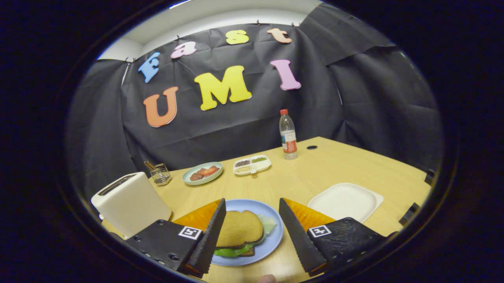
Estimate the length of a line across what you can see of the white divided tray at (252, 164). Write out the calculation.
Actual span ≈ 16.2 cm
Edges: (233, 170), (270, 161)
Span in pixels = √((270 − 233)² + (170 − 161)²) = 38 px
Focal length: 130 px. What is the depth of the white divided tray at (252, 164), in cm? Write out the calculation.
Depth = focal length × actual span ÷ span in pixels = 130 × 16.2 ÷ 38 = 55.4 cm
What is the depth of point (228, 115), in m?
0.789
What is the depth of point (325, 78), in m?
0.798
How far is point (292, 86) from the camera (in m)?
0.812
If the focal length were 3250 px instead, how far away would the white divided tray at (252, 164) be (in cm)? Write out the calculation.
Depth = focal length × actual span ÷ span in pixels = 3250 × 16.2 ÷ 38 = 1385.5 cm
